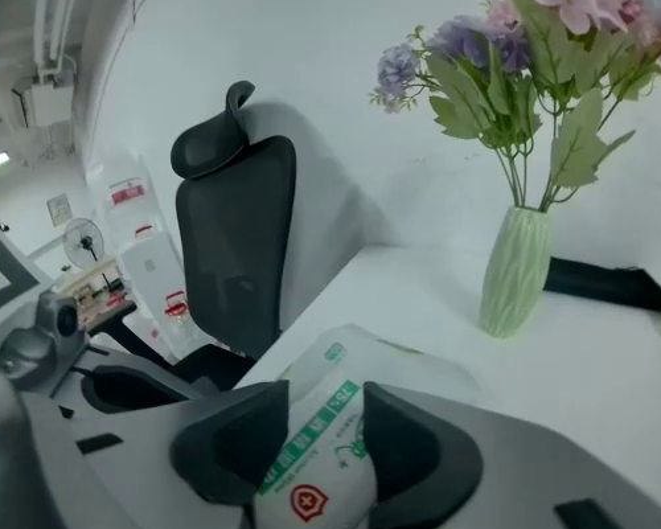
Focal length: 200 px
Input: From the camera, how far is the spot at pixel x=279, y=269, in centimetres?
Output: 36.1
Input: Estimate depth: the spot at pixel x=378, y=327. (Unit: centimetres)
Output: 20.8
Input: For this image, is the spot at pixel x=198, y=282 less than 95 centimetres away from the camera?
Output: Yes
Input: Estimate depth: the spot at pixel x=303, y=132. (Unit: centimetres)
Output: 40.4
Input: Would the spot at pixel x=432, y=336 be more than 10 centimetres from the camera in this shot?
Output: Yes
